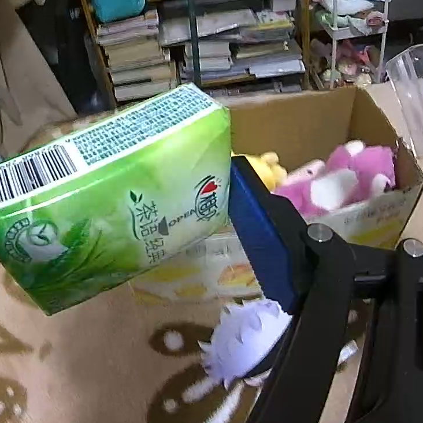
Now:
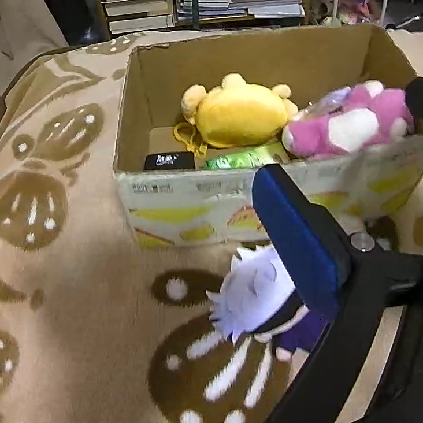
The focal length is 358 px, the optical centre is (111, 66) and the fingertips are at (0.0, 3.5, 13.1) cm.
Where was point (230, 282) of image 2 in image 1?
[219, 333]
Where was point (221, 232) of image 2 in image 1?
[212, 290]
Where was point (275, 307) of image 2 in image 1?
[261, 354]
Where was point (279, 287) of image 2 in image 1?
[264, 335]
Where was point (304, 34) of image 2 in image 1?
[291, 103]
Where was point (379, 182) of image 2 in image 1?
[361, 235]
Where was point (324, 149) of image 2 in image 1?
[306, 210]
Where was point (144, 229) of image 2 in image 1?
[142, 288]
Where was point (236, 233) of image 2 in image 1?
[226, 290]
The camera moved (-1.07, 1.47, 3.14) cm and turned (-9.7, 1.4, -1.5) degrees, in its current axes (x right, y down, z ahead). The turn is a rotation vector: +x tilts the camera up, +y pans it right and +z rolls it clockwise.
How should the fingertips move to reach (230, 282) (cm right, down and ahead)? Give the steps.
In image 1: (219, 333)
Lens distortion: too large to triangulate
Depth by eye ≈ 20.3 cm
Right of the camera ≈ 8.2 cm
Down from the camera ≈ 14.9 cm
Offset = (right, down, depth) - fingertips = (8.2, 14.9, 20.3) - (0.0, 3.5, 13.1) = (8.2, 11.4, 7.2) cm
Between the fingers? no
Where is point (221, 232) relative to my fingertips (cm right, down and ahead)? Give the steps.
In image 1: (212, 290)
Lens distortion: too large to triangulate
Depth by eye ≈ 24.5 cm
Right of the camera ≈ 8.4 cm
Down from the camera ≈ 12.8 cm
Offset = (right, down, depth) - fingertips = (8.4, 12.8, 24.5) - (0.0, 3.5, 13.1) = (8.4, 9.3, 11.4) cm
Between the fingers? no
